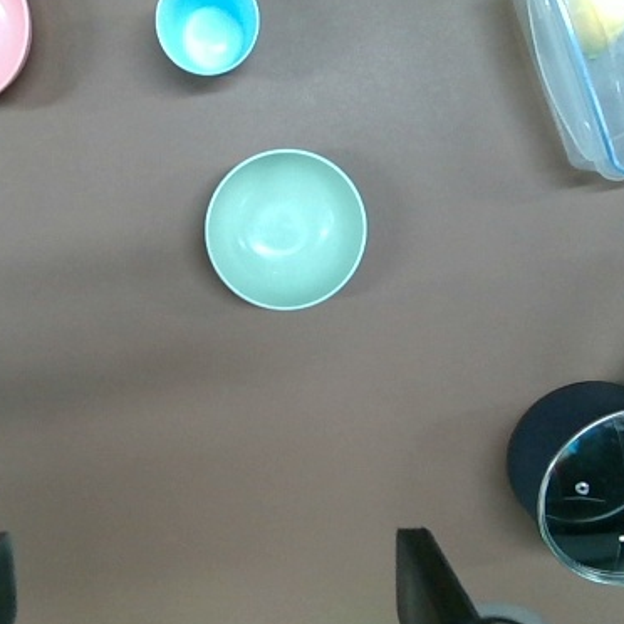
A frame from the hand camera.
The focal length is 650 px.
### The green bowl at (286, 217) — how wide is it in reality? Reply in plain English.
14.0 centimeters

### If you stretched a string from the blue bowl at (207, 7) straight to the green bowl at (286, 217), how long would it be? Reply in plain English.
That's roughly 18.9 centimeters.

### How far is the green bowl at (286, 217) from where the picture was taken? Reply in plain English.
Its depth is about 59.0 centimeters.

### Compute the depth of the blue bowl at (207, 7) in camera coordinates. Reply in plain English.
The blue bowl at (207, 7) sits about 53.9 centimeters away.

